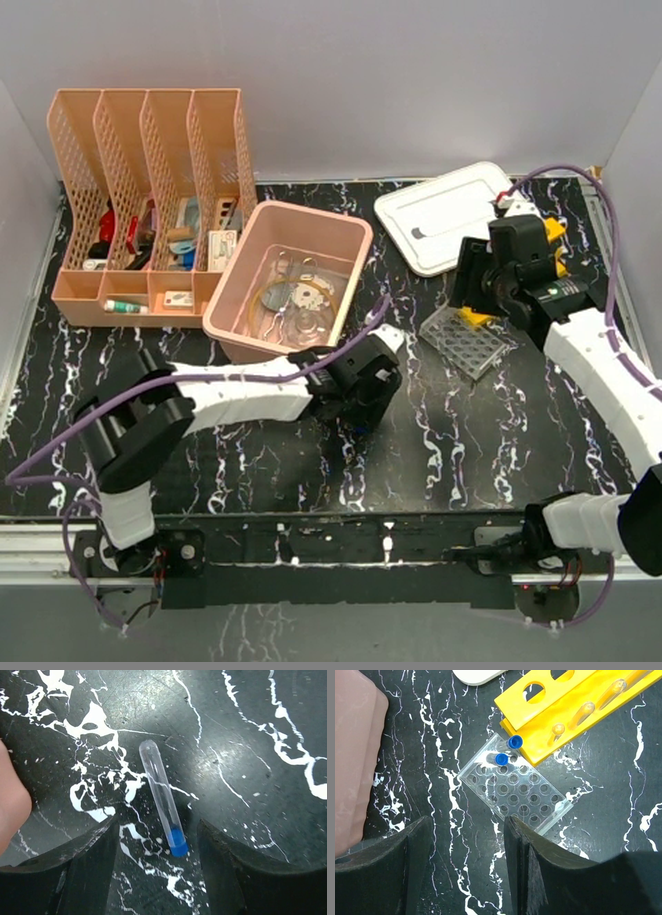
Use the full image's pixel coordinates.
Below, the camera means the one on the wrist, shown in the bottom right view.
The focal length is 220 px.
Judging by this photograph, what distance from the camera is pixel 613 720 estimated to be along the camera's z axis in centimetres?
29.5

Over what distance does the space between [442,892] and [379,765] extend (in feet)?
0.735

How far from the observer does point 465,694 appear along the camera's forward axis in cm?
31.5

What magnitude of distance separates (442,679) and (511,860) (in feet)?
0.968

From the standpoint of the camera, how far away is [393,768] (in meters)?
0.334

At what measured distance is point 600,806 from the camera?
30.3 cm

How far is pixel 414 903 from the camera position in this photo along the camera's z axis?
106 millimetres

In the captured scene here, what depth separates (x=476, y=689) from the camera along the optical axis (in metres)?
0.313

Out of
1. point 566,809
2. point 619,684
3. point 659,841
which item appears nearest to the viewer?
point 619,684

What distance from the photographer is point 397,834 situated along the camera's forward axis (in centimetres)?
10.2

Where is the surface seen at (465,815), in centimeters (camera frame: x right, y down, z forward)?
(-4.8, 3.4, 32.5)

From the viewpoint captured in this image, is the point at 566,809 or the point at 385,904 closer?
the point at 385,904

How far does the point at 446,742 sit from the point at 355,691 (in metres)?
0.127

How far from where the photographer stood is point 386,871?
71mm

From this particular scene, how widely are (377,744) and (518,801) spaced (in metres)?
0.227

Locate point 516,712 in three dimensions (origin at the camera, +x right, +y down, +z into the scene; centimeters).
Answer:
(1.7, -7.8, 22.0)

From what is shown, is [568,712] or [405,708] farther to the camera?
[405,708]
